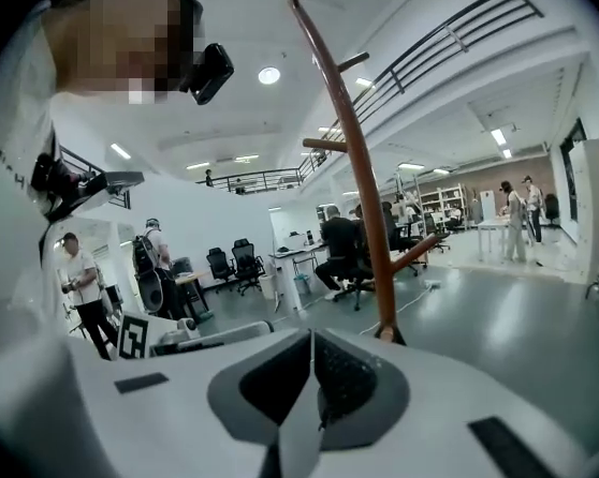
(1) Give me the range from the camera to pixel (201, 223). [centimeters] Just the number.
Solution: 388.3
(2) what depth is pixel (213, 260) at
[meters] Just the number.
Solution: 3.708
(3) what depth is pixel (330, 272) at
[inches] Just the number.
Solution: 80.9
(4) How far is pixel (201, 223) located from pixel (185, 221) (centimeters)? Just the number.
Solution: 41.0
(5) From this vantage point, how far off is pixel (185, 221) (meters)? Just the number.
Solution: 3.605
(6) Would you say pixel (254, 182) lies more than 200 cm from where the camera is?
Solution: yes
